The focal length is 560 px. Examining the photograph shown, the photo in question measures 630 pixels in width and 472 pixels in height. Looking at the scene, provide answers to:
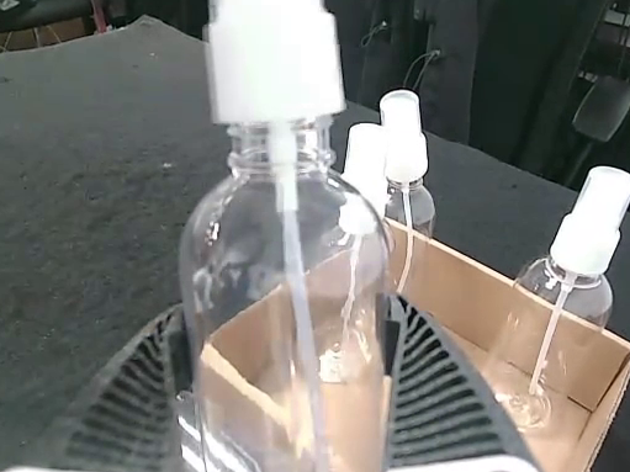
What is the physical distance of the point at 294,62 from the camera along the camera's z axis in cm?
9.5

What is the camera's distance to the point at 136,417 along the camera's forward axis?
9.5 cm

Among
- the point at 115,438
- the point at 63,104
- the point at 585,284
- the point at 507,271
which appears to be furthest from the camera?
the point at 63,104

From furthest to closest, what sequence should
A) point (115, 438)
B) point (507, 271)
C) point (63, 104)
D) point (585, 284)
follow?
1. point (63, 104)
2. point (507, 271)
3. point (585, 284)
4. point (115, 438)

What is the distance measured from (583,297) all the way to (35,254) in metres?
0.316

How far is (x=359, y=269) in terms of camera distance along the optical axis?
0.374 ft

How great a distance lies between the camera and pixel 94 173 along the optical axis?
1.410 feet

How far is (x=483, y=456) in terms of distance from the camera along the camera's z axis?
0.276ft

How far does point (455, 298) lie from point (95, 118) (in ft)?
1.155

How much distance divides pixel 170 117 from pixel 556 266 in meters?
0.370

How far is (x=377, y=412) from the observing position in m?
0.124

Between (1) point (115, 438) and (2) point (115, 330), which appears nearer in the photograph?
(1) point (115, 438)

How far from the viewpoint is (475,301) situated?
0.326m

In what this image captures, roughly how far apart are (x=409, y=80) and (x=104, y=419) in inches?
24.26

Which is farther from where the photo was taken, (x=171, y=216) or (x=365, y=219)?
(x=171, y=216)

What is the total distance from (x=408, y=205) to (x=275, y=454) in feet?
0.588

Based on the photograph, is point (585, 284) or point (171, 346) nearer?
point (171, 346)

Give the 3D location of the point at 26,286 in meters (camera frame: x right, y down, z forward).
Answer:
(-0.172, 0.030, 0.337)

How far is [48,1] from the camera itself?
4.385ft

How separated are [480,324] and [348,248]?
0.790 feet

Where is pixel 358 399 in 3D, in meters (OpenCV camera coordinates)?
(0.009, 0.035, 0.121)

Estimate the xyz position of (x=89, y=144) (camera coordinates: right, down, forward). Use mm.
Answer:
(-187, -76, 462)

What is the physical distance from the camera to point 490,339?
329 millimetres
